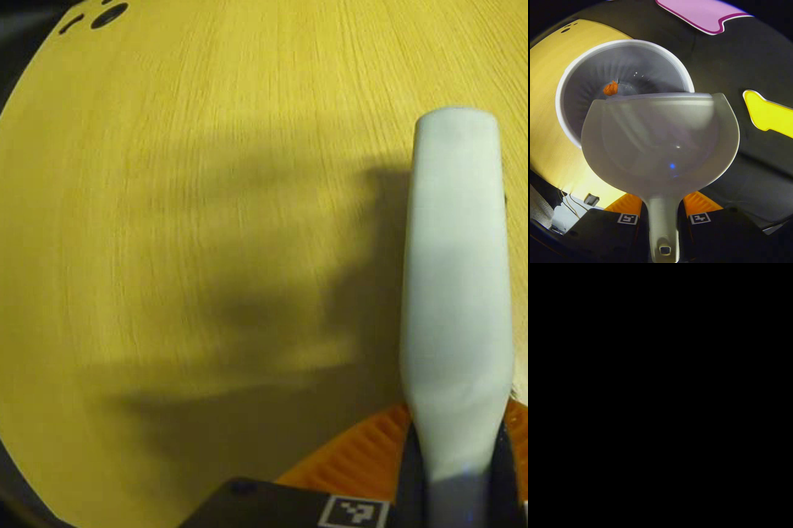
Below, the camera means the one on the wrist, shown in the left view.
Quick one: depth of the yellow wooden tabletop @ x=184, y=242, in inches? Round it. The yellow wooden tabletop @ x=184, y=242 sits about 9 in away.
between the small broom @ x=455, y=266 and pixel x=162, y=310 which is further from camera Pixel x=162, y=310 is further away.
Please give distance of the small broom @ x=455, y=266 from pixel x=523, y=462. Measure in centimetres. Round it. ~7 cm
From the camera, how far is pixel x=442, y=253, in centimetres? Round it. About 11 cm from the camera.
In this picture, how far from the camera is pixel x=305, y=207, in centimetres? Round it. It's 20 cm away.
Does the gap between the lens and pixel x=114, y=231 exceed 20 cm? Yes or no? yes
